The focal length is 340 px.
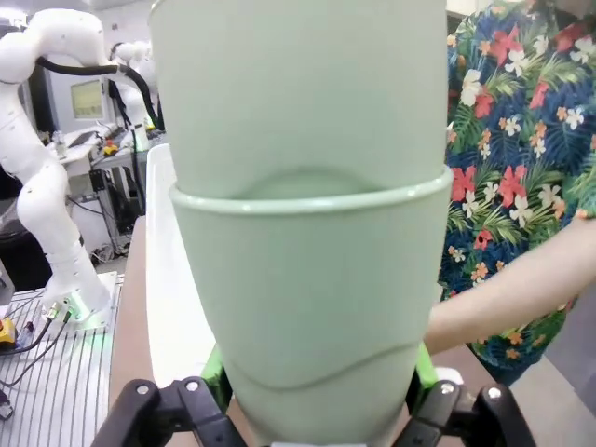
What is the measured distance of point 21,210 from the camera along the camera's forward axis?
534 millimetres

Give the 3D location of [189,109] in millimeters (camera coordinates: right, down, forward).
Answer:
(-21, -24, 59)

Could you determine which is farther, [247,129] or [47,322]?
[47,322]

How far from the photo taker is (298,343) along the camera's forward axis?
0.240 feet

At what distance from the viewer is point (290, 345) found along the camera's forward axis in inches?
2.90

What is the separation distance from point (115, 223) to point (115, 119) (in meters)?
1.187

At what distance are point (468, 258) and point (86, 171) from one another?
2.550 m

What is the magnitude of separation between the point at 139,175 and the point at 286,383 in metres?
2.386

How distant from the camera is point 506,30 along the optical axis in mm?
406

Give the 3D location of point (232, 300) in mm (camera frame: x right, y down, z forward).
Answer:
(-15, 14, 72)

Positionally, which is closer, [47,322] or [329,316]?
[329,316]

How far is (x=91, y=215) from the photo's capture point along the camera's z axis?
214.4 cm

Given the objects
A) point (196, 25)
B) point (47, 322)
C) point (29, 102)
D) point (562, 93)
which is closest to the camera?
point (196, 25)

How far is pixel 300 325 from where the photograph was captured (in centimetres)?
7.0

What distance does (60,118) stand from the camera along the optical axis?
14.172 ft

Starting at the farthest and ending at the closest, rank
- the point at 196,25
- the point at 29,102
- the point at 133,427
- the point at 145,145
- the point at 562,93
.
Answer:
the point at 29,102 → the point at 145,145 → the point at 562,93 → the point at 133,427 → the point at 196,25

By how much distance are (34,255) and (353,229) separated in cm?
243.4

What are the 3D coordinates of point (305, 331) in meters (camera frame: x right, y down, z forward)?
(0.002, 0.021, 0.071)

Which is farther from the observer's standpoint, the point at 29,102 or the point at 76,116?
the point at 29,102

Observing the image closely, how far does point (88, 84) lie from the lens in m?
2.338

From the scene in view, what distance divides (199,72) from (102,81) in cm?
301.3

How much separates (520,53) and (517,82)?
0.052 meters

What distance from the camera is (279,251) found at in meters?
0.062
